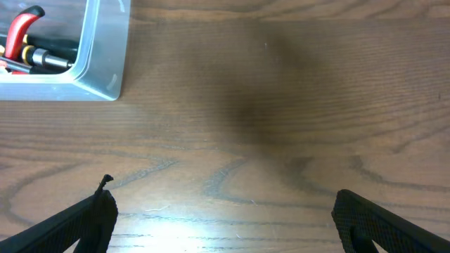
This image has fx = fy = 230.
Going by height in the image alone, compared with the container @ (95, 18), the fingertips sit lower.
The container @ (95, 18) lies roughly 20.6 cm from the fingertips.
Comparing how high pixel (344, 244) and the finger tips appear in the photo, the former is lower.
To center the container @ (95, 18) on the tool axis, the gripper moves 11.6 cm left and 7.4 cm up.
